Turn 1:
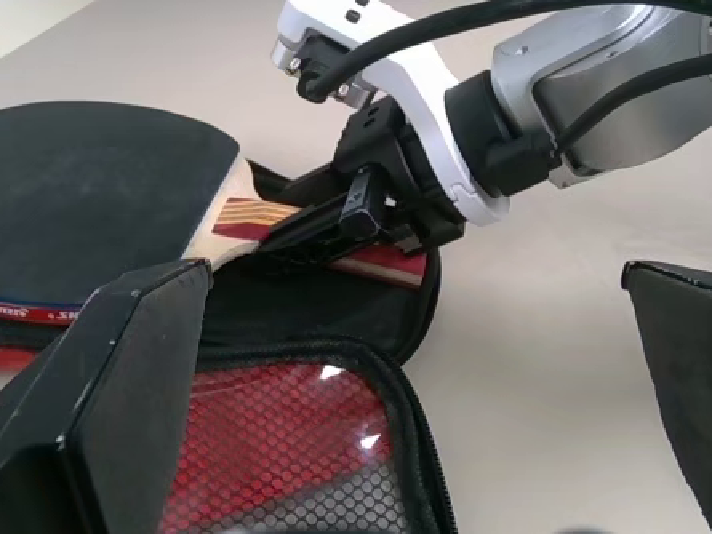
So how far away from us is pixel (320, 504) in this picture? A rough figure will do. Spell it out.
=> Two hundred seventeen millimetres
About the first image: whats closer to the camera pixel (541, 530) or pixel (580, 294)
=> Pixel (541, 530)
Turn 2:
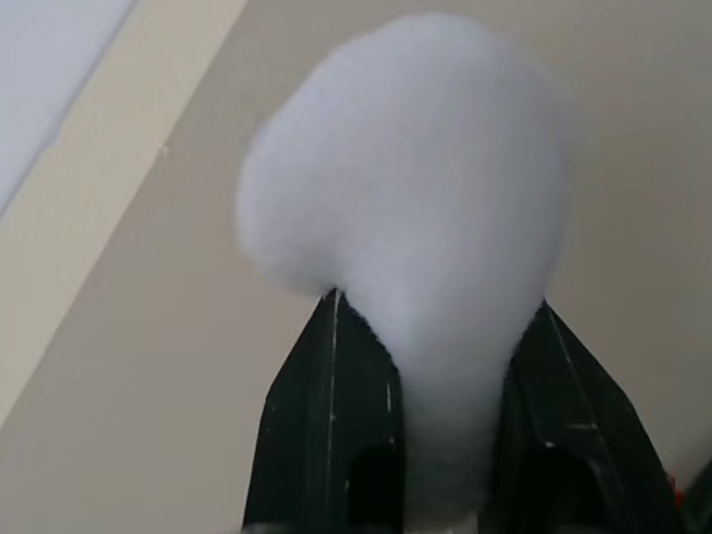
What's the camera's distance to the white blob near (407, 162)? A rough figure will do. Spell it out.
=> Seventy-two millimetres
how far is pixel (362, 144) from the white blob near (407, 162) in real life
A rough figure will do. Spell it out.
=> Six millimetres
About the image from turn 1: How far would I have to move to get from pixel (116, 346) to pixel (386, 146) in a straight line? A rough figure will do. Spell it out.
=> One hundred ninety millimetres
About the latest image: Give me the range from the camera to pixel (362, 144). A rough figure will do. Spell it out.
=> Seventy-four millimetres
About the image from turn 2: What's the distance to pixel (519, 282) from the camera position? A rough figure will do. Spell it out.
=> Sixty-nine millimetres
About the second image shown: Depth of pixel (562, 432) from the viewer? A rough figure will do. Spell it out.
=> Sixty-one millimetres
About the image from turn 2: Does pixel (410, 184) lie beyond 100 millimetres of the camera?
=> No
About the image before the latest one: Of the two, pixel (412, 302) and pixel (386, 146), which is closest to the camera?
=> Pixel (386, 146)
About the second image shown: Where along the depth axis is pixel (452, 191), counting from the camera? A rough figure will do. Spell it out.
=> Seventy millimetres
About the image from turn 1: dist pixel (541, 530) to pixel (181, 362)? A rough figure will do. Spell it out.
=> One hundred sixty-five millimetres
